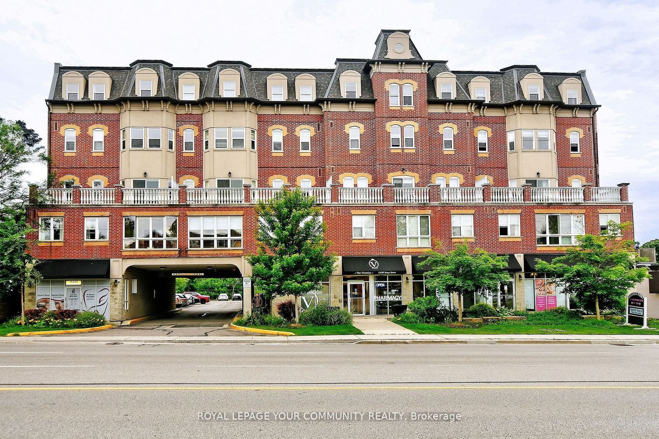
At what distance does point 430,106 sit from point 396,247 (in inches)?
463

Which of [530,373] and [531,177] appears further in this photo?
[531,177]

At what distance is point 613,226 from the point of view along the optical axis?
27578 mm

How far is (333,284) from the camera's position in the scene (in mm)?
30781

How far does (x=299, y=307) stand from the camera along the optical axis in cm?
2761

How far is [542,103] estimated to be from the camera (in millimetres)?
36781

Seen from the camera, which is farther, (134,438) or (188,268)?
(188,268)

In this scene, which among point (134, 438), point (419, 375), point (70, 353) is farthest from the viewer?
point (70, 353)

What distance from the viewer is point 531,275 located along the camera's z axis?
31953 millimetres

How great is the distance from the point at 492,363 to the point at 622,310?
56.5 feet

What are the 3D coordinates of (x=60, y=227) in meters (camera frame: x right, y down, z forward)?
(-15.73, 0.48, 29.83)

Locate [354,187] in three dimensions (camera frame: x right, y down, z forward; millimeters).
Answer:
(1533, -1984, 31922)

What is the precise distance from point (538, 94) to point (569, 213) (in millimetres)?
10122

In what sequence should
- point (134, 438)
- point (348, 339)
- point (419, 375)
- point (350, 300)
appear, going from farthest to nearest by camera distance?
point (350, 300) > point (348, 339) > point (419, 375) > point (134, 438)

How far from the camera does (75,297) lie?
29609mm

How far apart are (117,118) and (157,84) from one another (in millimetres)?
3680

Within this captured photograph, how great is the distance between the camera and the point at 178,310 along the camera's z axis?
44.4 meters

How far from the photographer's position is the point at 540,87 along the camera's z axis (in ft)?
123

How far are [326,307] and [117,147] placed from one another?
19.4m

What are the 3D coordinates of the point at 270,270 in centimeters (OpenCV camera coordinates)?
(-281, 245, 2430)

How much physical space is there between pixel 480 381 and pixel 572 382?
200cm

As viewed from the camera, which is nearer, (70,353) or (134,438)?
(134,438)

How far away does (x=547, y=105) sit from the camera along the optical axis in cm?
3709
